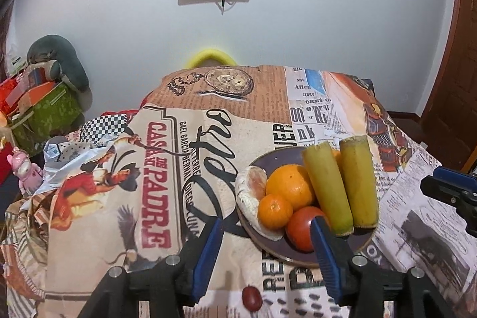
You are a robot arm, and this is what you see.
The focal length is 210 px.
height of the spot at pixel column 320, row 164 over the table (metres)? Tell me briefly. Its height is 0.082 meters.
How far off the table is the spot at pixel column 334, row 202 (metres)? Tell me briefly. It's 0.052 meters up.
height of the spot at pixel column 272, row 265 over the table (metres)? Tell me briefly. It's 0.000 meters up.
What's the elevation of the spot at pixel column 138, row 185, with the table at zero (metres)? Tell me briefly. Its height is 0.025 meters.
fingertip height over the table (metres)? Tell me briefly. The drop is 0.106 meters.
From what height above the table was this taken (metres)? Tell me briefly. The camera is at 0.221 meters.
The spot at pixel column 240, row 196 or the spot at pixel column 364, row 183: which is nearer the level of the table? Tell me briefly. It's the spot at pixel column 240, row 196.
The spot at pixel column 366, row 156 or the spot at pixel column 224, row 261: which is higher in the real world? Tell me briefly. It's the spot at pixel column 366, row 156.
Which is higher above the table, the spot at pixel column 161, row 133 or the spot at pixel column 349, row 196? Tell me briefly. It's the spot at pixel column 349, row 196.
